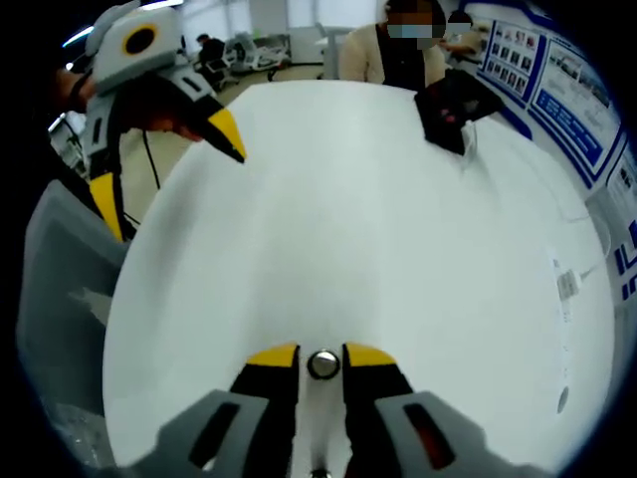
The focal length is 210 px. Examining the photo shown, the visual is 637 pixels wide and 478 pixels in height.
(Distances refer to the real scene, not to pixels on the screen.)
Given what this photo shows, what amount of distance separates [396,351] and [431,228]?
0.393ft

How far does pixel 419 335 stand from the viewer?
0.138 metres

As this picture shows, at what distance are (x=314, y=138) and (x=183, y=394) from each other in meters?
0.322

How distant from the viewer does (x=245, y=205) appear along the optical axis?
200 millimetres

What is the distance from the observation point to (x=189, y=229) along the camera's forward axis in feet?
0.616

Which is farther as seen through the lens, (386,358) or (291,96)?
(291,96)

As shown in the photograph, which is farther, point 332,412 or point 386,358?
point 332,412

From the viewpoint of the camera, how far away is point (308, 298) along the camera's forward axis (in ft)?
0.509

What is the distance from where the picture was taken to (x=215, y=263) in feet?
0.555

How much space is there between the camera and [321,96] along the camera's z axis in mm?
343

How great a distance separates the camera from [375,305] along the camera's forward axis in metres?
0.151

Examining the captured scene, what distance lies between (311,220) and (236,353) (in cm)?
13.0

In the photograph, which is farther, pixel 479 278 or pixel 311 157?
pixel 311 157

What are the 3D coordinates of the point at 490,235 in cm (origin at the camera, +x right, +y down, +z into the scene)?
(19.1, -1.3, 18.1)

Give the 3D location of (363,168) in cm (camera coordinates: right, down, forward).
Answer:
(4.8, -8.9, 22.5)

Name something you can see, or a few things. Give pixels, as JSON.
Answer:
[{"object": "short metal pin", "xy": [323, 365]}]

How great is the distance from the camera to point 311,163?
22.9 centimetres

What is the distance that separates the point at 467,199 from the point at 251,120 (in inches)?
13.68
